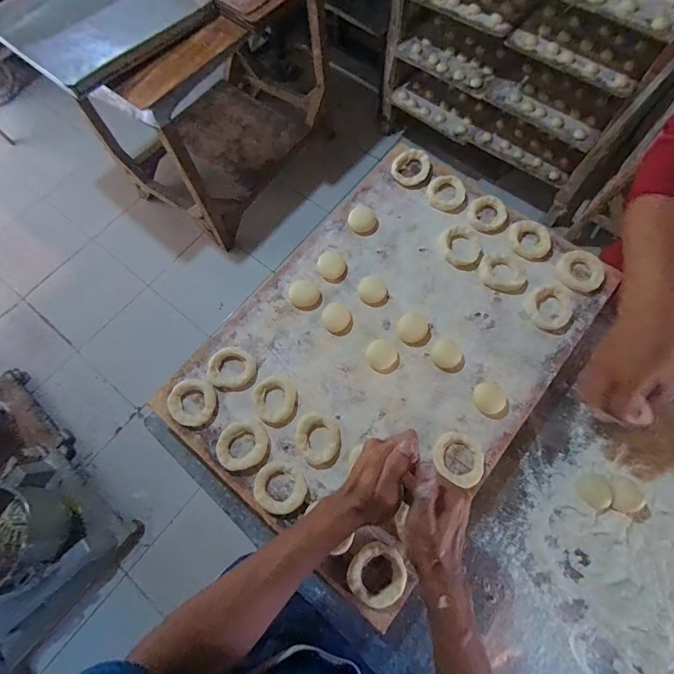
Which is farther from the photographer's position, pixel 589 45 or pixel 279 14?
pixel 279 14

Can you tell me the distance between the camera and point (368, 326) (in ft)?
1.863

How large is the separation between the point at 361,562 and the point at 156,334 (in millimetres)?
1513

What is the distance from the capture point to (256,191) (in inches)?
64.81

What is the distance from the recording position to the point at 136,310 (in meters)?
1.718

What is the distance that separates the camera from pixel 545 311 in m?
0.560

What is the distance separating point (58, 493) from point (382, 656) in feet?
4.595

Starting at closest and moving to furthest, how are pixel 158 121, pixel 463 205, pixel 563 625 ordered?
pixel 563 625
pixel 463 205
pixel 158 121

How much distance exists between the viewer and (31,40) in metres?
1.233

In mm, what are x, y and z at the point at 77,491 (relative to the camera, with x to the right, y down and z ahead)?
(-955, 569, 1381)

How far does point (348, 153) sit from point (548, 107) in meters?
0.976

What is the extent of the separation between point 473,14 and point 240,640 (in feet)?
5.955

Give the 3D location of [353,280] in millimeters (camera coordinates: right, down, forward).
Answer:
(26, -89, 593)

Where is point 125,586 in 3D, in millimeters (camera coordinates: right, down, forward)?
(-763, 901, 1357)

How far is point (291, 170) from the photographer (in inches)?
70.95

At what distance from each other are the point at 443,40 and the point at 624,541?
6.077 ft

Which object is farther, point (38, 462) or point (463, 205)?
point (38, 462)

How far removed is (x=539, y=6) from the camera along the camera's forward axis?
4.303ft

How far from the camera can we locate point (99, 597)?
1.326m

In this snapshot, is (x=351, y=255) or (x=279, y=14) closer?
(x=351, y=255)

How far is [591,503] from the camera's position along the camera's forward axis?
0.507m

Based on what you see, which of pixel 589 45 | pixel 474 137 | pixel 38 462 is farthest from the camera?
pixel 474 137

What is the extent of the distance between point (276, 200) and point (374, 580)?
1.682m
